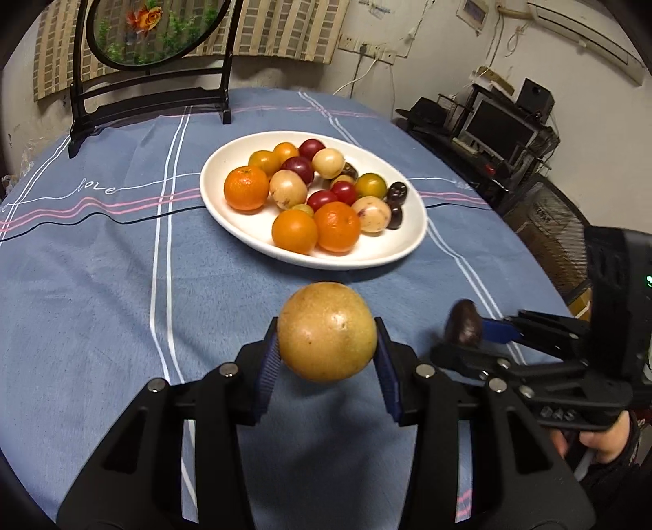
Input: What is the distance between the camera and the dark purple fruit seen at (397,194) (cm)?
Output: 28.8 centimeters
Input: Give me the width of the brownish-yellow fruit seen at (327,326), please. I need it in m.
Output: 0.042 meters
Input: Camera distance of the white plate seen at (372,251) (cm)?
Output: 24.4 centimeters
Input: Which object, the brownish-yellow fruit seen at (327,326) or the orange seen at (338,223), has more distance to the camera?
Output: the orange
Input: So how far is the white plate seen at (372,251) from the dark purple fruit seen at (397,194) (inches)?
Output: 3.7 inches
